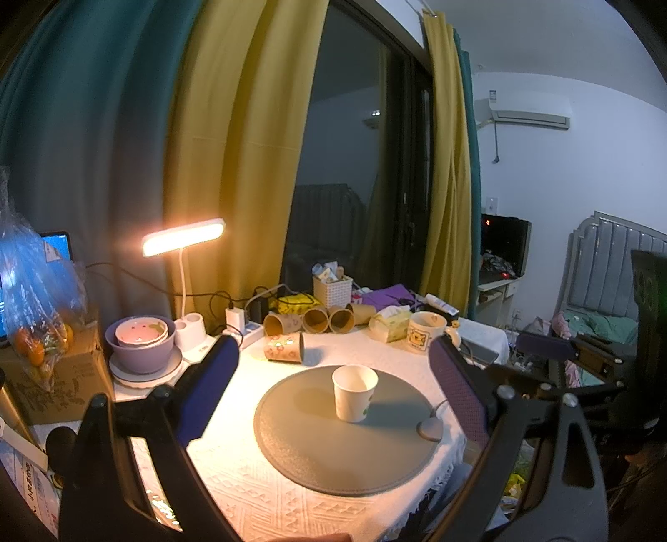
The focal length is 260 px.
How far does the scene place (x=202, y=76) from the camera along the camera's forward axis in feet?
1.234

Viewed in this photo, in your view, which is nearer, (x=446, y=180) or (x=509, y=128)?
(x=446, y=180)

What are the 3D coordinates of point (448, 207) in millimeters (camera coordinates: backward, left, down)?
(-1258, -632, -337)

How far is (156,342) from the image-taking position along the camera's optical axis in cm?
38.7

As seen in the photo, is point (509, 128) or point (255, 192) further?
point (509, 128)

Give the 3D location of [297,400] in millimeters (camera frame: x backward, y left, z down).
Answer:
(-422, 63, 240)

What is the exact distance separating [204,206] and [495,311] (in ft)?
6.199

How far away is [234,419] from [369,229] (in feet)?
4.144

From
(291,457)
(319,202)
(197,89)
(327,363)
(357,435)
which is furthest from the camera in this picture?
(319,202)

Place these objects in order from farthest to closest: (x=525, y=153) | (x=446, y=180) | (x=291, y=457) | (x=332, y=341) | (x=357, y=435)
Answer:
(x=525, y=153) → (x=446, y=180) → (x=332, y=341) → (x=357, y=435) → (x=291, y=457)

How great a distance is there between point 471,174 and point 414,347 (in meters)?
1.152

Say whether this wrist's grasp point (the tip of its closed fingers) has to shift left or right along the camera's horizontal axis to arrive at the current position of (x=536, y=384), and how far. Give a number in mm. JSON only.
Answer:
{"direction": "right", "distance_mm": 121}

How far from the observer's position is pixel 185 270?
501 millimetres

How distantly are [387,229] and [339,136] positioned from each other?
0.590m

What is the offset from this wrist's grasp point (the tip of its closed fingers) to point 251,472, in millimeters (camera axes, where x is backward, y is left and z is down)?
(-121, 109, 241)

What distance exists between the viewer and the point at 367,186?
1.373 meters

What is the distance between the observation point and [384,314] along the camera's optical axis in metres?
0.683

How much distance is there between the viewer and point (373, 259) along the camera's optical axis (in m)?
1.492

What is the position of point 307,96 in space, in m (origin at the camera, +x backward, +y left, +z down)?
(-0.556, 0.065, -0.454)

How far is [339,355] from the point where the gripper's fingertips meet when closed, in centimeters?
49.3

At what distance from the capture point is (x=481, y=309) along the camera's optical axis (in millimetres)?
1485

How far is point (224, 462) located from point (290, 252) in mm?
796

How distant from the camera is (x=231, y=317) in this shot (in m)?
0.596

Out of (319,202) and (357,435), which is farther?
(319,202)

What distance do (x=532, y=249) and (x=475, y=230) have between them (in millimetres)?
1067

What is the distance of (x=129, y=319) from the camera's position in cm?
42.7

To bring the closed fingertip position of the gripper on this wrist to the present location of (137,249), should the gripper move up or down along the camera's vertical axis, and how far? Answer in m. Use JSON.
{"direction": "up", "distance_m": 0.077}
